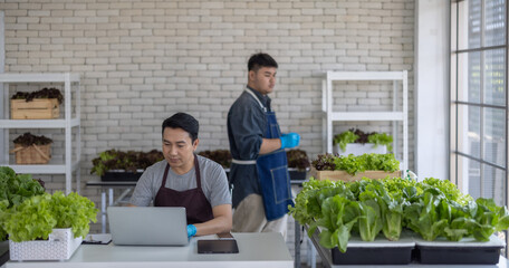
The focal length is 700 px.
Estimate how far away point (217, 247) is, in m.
3.78
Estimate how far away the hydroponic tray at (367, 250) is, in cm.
333.2
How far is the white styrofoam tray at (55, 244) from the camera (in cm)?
351.8
